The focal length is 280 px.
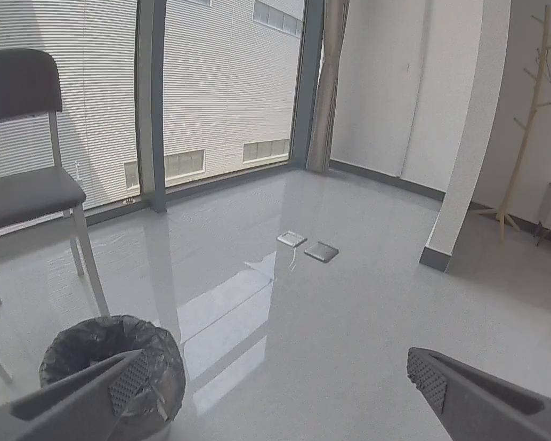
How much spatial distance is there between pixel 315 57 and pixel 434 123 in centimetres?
115.7

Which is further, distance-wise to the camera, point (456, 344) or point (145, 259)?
point (145, 259)

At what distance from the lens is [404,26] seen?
6.217ft

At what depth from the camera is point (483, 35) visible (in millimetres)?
799

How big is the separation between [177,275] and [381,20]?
2.524 m

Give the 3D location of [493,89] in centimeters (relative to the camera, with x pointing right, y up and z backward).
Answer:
(86.3, 51.3, -85.1)

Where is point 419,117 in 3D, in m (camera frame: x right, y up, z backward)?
(1.223, 0.870, -2.102)

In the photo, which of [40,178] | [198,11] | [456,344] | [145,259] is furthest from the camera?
[198,11]

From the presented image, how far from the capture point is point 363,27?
2082mm

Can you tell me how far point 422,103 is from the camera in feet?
6.712

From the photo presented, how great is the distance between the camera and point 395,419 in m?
0.568

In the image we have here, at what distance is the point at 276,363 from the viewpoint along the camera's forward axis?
714mm

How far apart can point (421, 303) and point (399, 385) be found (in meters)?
0.414

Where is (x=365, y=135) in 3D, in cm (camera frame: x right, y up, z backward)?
(83.1, 78.6, -242.1)

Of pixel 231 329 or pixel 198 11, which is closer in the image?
pixel 231 329

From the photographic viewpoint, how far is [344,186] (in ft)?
7.297

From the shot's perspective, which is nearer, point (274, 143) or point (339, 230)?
point (339, 230)

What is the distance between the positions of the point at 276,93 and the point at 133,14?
4.215ft

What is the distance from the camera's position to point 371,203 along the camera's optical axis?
1924mm

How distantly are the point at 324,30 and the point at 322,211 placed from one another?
1.577 metres

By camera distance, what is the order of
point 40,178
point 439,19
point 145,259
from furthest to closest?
1. point 439,19
2. point 145,259
3. point 40,178

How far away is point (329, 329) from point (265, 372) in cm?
26.1

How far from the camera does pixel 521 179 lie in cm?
168.1
